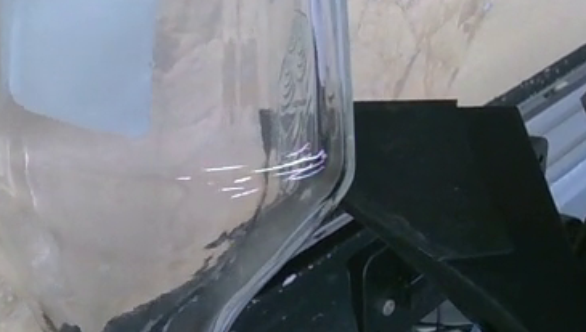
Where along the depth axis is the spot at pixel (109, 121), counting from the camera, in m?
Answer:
0.107 m, roughly.
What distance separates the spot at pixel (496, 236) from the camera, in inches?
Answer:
Roughly 7.4 in from the viewpoint.
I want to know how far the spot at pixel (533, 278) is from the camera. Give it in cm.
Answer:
That's 18.4 cm.
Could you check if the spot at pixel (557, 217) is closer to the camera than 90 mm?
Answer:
Nope.
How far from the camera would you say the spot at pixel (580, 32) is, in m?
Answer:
Around 0.535 m.
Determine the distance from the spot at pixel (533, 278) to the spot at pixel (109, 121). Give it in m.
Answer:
They're about 0.122 m apart.
